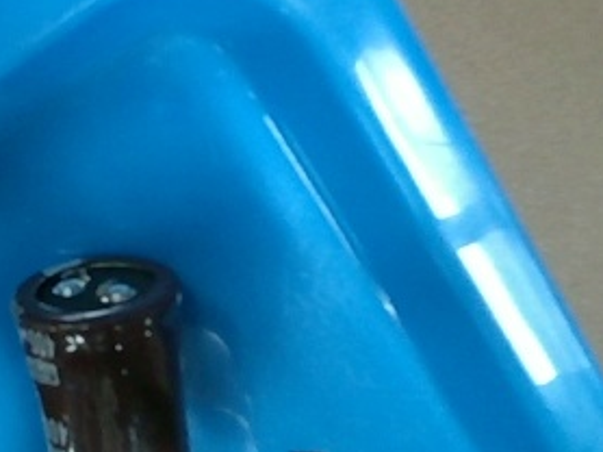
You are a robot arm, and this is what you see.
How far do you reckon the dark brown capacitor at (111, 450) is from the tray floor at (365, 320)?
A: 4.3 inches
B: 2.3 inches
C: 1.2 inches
B
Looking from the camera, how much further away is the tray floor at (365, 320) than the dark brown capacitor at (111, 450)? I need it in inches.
1.3 inches.
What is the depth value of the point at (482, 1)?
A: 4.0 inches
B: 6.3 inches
B
